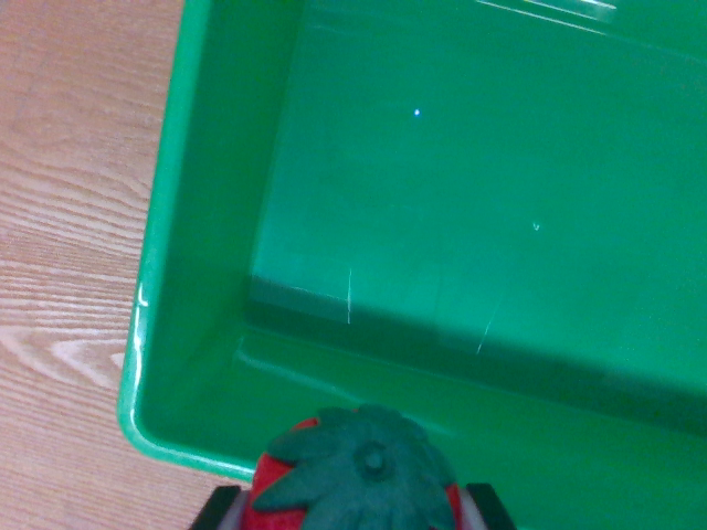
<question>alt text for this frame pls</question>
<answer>A gripper holds a red toy with a dark green leafy top over the edge of an empty green bin.</answer>
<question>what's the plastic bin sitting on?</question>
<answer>The bin is sitting on a wood-grain surface.</answer>
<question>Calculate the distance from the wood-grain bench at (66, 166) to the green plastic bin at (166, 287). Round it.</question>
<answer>0.11 m</answer>
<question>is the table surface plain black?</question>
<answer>no, it's brownish wood grain</answer>
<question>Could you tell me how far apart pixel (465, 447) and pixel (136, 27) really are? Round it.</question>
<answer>0.21 m</answer>
